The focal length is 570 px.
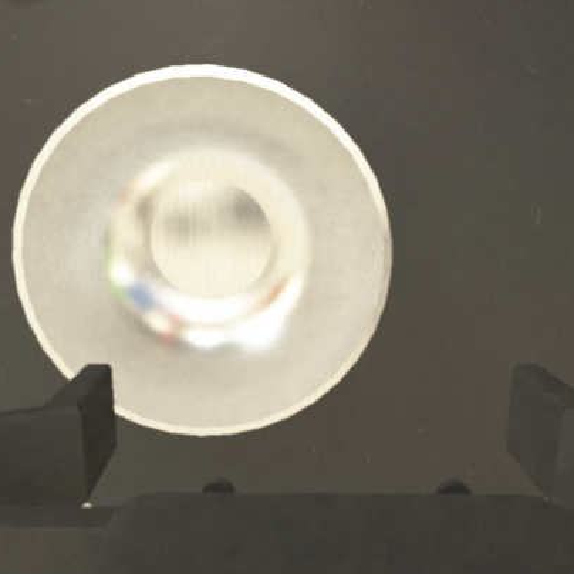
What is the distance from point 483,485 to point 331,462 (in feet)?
0.267

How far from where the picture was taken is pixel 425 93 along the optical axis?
0.818ft

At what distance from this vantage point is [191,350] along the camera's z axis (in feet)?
0.836

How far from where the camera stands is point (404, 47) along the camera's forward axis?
244 millimetres

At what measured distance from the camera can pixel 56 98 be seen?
23.8 centimetres

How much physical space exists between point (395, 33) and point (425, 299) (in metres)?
0.119

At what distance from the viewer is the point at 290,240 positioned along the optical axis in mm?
256

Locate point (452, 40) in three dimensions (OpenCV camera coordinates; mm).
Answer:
(70, -105, 245)

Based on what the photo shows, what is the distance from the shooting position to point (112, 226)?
243mm

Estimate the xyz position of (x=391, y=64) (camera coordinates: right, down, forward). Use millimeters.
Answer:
(45, -95, 245)

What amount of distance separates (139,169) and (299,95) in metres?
0.081

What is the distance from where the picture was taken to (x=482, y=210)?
0.265m

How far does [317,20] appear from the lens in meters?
0.238

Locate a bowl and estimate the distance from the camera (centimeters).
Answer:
(203, 249), 25.5 centimeters
